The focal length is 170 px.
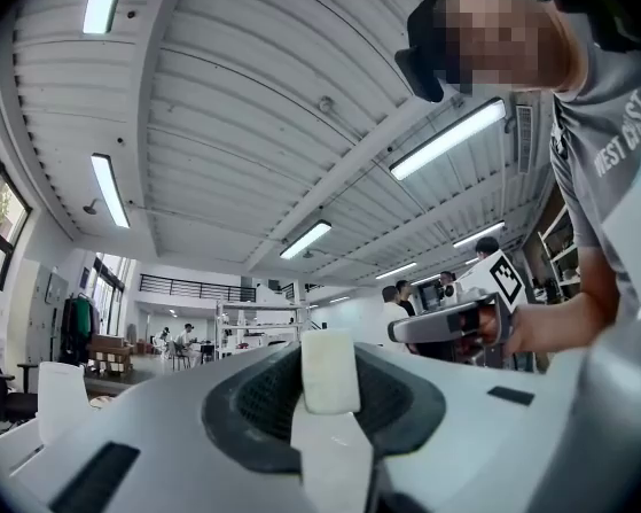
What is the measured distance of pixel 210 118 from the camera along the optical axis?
3.643 ft

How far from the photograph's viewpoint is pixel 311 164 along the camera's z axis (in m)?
1.780

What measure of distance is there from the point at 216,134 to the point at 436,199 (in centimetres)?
312.7

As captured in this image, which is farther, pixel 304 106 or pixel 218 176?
pixel 218 176

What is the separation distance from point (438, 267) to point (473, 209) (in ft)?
8.306

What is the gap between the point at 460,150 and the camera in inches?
64.40

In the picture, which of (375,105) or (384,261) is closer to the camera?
(375,105)

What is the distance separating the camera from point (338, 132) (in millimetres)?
1454

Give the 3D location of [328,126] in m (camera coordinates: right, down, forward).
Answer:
(0.080, -1.198, 1.394)

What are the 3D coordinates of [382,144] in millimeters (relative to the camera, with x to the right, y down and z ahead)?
(592, -1070, 1447)

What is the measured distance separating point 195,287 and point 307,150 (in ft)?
19.282

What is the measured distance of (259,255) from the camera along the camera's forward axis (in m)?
3.279

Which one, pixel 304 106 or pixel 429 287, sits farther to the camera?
pixel 429 287

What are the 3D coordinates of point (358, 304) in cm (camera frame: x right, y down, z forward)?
(113.6, 144.0, 503.2)

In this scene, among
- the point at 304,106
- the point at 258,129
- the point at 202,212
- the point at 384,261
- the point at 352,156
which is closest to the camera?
the point at 304,106

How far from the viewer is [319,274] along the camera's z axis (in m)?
4.613

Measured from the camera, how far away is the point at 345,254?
4.146 meters

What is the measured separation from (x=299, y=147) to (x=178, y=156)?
1265 mm

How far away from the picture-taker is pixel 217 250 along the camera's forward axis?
10.497 feet

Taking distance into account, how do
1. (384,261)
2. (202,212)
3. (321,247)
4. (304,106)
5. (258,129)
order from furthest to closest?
1. (384,261)
2. (321,247)
3. (202,212)
4. (258,129)
5. (304,106)

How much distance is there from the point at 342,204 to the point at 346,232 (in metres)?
0.819

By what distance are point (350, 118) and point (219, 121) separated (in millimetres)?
1158

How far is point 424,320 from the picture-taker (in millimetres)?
165
